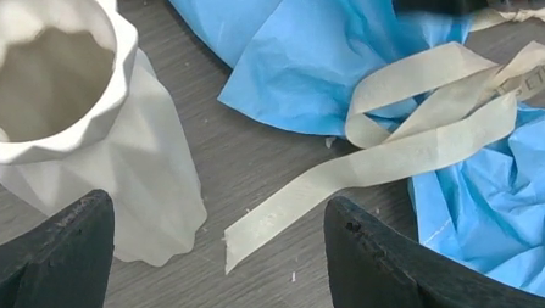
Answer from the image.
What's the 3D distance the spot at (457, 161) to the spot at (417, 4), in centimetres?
11.9 centimetres.
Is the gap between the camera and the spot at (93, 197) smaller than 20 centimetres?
Yep.
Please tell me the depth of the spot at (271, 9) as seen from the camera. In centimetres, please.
38.2 centimetres.
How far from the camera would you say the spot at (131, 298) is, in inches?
14.5 inches.
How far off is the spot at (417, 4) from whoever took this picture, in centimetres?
26.5 centimetres.
